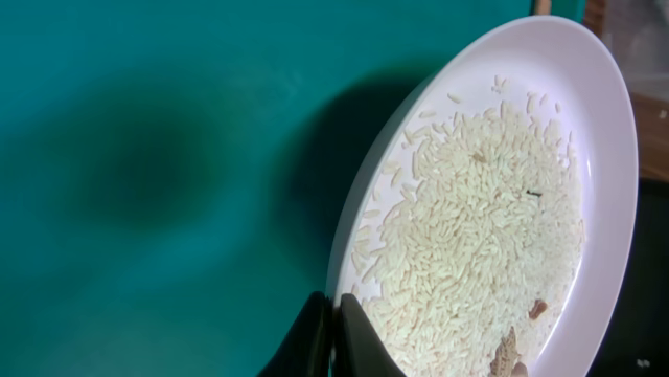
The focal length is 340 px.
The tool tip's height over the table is 0.064m.
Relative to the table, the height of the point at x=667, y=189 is 0.000m.
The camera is 0.146m above the table.
